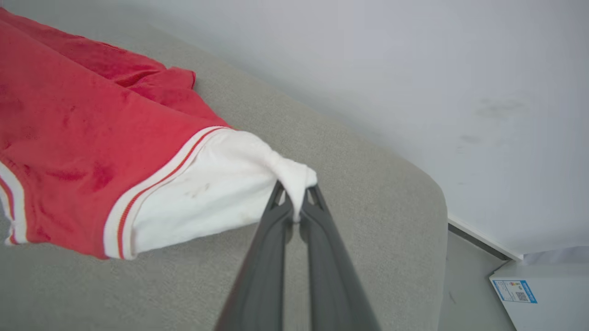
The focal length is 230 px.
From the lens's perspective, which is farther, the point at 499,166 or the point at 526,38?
the point at 499,166

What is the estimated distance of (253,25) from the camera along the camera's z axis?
0.55 metres

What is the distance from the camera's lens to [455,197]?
0.67 metres

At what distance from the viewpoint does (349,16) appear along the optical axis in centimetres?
44.0

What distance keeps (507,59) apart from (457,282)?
69.4cm

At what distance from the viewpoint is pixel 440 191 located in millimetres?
472

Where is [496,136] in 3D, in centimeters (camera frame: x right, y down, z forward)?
(44.9, -5.9, 48.3)

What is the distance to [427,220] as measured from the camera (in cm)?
41.4

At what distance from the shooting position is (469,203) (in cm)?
66.7

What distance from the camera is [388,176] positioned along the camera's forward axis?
43.2 cm

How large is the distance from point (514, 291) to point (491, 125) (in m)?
0.60

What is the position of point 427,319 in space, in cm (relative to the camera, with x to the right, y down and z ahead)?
(20.6, 24.0, 33.4)

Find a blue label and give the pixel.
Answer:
(515,291)

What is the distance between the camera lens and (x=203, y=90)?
0.42m

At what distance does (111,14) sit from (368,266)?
723 millimetres

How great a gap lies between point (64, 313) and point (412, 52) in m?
0.67

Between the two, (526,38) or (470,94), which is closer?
(526,38)

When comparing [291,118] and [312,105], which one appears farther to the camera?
[312,105]
